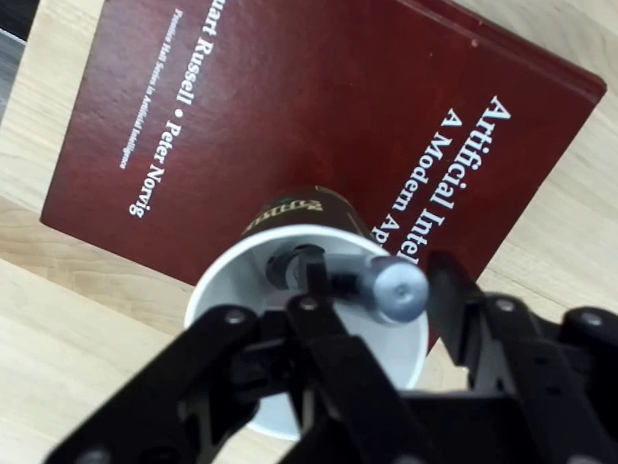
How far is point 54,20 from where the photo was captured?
0.274 m

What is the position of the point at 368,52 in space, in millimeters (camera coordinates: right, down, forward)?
(29, -89, 248)

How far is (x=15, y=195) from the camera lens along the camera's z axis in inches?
12.21

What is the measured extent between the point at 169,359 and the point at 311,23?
0.630 feet

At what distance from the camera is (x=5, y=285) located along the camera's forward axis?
33.2 centimetres

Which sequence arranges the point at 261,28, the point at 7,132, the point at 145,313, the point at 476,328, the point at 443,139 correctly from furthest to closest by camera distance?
1. the point at 145,313
2. the point at 7,132
3. the point at 443,139
4. the point at 261,28
5. the point at 476,328

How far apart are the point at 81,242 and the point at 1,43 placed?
1038 mm

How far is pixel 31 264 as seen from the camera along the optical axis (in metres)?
0.327

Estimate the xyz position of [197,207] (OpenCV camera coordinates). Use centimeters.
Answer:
(-6.2, -1.4, 27.6)

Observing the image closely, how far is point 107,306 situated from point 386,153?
0.215 meters

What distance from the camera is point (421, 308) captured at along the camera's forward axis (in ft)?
0.518

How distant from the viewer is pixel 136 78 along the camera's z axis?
0.822ft

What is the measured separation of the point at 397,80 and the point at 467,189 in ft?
0.230

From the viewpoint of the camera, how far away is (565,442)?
7.6cm

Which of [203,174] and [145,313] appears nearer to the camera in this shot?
[203,174]

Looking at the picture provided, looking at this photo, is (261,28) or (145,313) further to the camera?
(145,313)

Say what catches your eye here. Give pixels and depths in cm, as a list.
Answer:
- book [270,122]: 26.0 cm
- black marker [393,289]: 15.7 cm

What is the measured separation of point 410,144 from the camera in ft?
0.867
